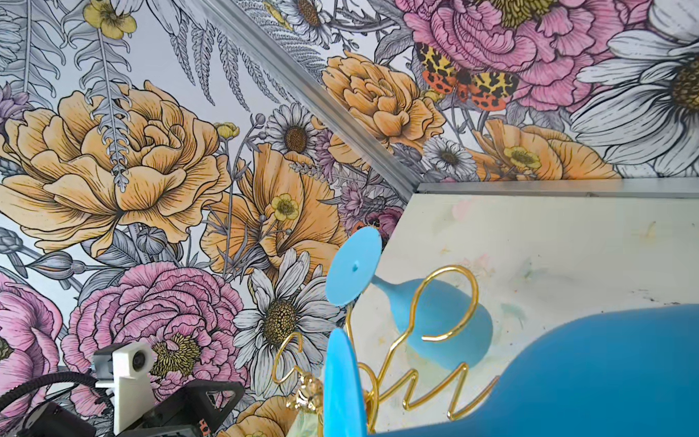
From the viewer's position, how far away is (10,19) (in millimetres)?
595

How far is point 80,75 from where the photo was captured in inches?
24.93

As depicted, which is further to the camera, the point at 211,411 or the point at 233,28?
the point at 233,28

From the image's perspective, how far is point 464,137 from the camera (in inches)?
25.53

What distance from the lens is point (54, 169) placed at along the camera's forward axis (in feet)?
2.036

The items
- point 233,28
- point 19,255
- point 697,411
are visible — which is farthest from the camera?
point 233,28

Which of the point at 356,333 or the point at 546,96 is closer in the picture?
the point at 546,96

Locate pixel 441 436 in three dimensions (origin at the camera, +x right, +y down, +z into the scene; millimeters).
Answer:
(32, 71, 110)

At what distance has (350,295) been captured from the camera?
0.287 metres

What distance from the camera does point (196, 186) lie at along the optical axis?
2.353 feet

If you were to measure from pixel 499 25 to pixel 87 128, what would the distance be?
66.1 cm

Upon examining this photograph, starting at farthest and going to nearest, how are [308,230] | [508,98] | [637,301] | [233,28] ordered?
[308,230], [233,28], [508,98], [637,301]

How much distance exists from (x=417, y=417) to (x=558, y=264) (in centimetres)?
31.2

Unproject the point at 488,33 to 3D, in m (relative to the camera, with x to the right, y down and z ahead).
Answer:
(0.170, -0.205, 0.442)

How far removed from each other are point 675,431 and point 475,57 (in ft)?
1.543

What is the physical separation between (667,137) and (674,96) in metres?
0.062

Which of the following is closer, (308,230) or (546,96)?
(546,96)

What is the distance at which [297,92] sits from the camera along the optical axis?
79.3 centimetres

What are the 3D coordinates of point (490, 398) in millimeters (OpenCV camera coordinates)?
(55, 65, 124)

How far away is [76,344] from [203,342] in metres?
0.215

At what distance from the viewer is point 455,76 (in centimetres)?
53.6

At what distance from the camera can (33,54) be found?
60.7 cm

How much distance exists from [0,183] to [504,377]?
2.554 feet
